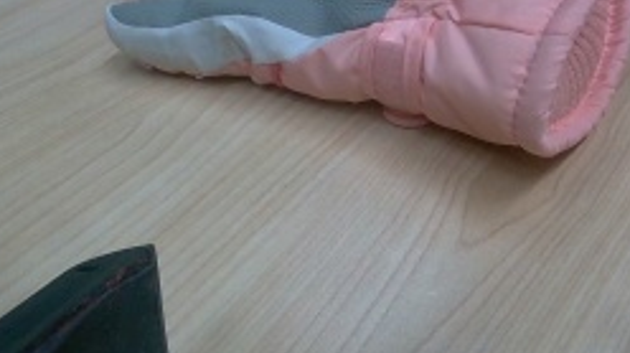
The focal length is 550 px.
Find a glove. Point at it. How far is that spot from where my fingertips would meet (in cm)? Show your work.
Where the fingertips would meet: pixel (425, 283), depth ≈ 11.2 cm
Glove: pixel (471, 34), depth ≈ 15.5 cm
Forward = object depth - fingertip depth = 15.5 - 11.2 = 4.3 cm
Right of the fingertips ≈ 1.7 cm
Down from the fingertips ≈ -6.8 cm
Total distance = √(forward² + right² + down²) = √(4.3² + 1.7² + (-6.8)²) = 8.2 cm
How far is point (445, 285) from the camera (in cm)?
14.2
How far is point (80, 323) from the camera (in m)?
0.068
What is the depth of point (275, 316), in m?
0.140
